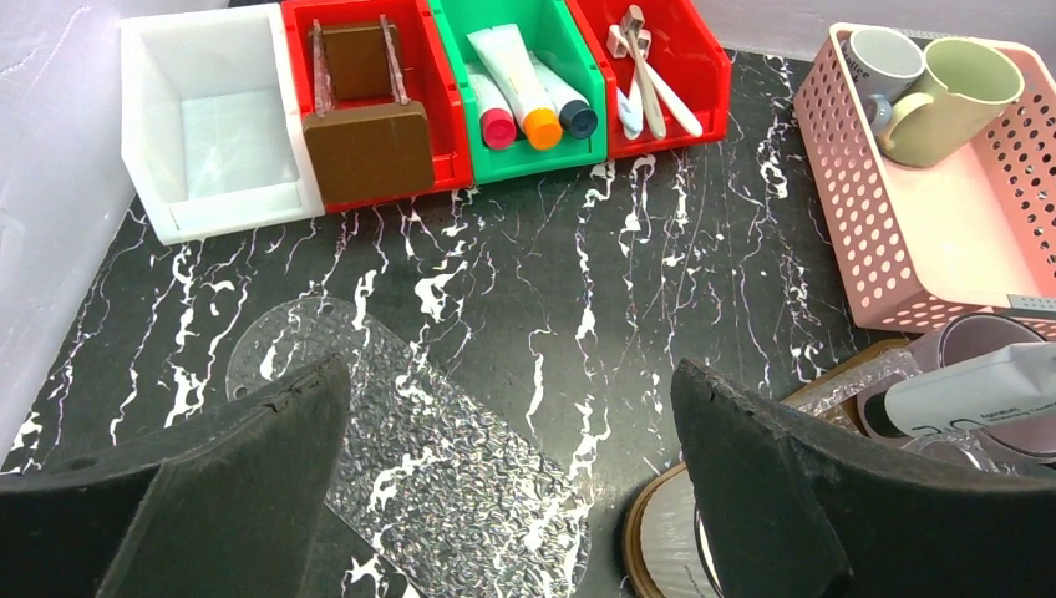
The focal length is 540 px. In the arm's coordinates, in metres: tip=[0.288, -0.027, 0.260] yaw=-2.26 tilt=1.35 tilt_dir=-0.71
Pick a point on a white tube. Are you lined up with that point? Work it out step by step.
White tube: pixel (496, 42)
Where the gripper would land if it went straight down: (478, 494)
Gap right in the image ≈ 0.001 m
Gap up in the image ≈ 0.386 m
Image right, in the arm's axes = (cos(yaw), sin(yaw)) = (cos(-2.26), sin(-2.26)) = (-0.636, -0.772)
Image up, in the arm's axes = (-sin(yaw), cos(yaw)) = (0.772, -0.636)
Move = gap right × image right + gap up × image up = 0.001 × (-0.636, -0.772) + 0.386 × (0.772, -0.636) = (0.297, -0.246) m
New position = tip + move = (0.288, -0.027) + (0.297, -0.246) = (0.585, -0.273) m
Length of the move = √(0.297² + (-0.246)²) = 0.386 m
Lined up (within 0.02 m)? 0.386 ≥ 0.02, so no
